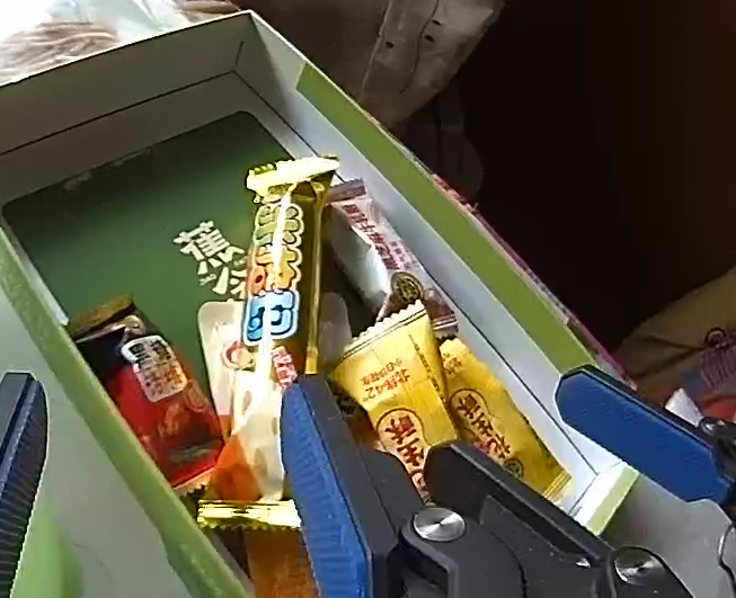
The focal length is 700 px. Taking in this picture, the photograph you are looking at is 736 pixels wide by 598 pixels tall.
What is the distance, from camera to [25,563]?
11.7cm

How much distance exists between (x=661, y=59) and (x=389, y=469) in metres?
0.861

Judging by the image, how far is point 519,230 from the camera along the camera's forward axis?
3.292ft

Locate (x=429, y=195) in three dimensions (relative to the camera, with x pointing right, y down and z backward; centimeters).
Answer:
(2.4, -3.8, -26.1)

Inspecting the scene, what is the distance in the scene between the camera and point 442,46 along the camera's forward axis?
0.605m

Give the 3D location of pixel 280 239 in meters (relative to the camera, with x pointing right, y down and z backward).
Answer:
(-0.029, -0.019, -0.225)

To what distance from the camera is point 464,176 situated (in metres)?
0.843

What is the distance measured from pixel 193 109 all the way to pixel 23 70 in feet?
0.257

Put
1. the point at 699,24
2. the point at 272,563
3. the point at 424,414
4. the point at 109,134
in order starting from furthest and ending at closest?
the point at 699,24, the point at 109,134, the point at 424,414, the point at 272,563

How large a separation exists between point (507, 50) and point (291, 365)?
2.578 ft

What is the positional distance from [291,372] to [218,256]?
6.8 cm

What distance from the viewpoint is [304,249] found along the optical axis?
226 millimetres

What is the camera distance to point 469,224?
0.256m

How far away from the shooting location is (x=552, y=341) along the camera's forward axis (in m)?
0.251

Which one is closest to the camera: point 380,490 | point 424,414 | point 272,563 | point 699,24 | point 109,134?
point 380,490

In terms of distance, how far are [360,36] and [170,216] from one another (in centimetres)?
40.8

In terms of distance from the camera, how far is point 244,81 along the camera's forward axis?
11.72 inches

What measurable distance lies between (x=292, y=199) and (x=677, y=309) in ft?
2.616

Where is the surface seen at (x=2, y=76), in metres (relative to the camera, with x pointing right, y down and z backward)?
(-0.153, -0.096, -0.255)

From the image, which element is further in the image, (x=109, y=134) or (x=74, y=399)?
(x=109, y=134)

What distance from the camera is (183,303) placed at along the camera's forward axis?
23.0cm

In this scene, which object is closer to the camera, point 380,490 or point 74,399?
point 380,490

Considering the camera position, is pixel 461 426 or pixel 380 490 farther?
pixel 461 426
